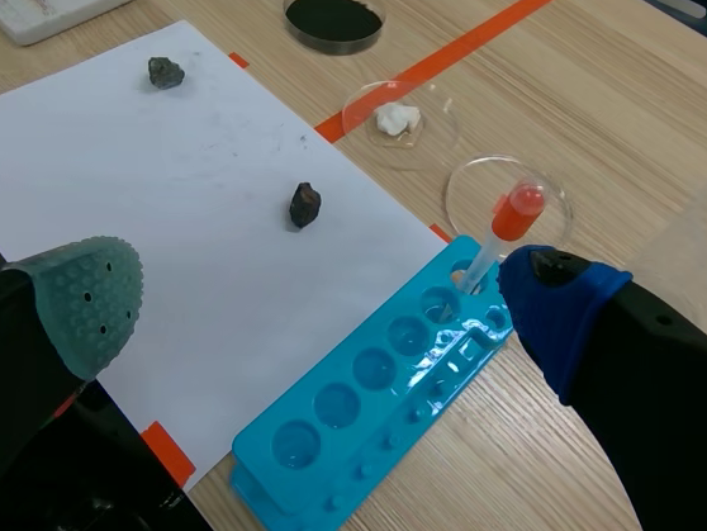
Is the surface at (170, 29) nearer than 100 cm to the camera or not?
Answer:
Yep.
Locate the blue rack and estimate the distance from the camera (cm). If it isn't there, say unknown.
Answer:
(373, 393), 26.0 cm
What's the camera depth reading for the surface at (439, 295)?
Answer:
Approx. 29.0 cm.
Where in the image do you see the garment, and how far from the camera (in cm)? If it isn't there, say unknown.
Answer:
unknown
